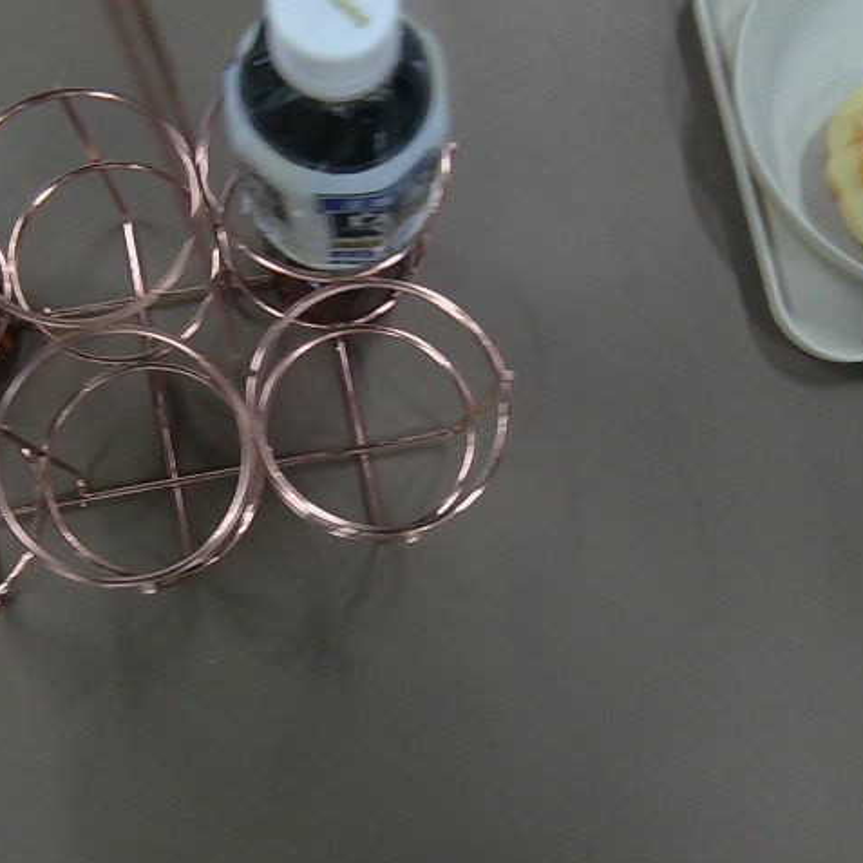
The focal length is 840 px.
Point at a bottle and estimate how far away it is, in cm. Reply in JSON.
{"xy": [333, 82], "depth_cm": 23.1}
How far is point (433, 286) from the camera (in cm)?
38.4
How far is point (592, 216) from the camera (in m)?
0.394
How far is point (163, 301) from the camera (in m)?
0.377
